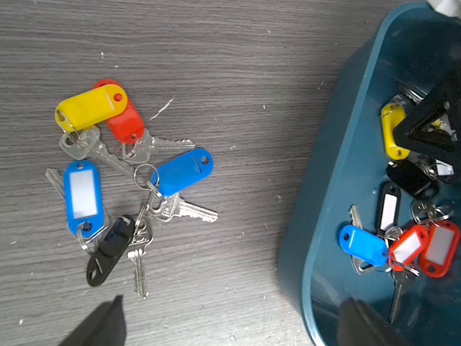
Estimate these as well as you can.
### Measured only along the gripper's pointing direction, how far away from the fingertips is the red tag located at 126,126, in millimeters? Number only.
132

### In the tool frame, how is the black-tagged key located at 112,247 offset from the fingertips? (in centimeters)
left 7.4, down 4.7, forward 8.2

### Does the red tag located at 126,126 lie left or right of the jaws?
left

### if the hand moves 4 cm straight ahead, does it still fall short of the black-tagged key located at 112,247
Yes

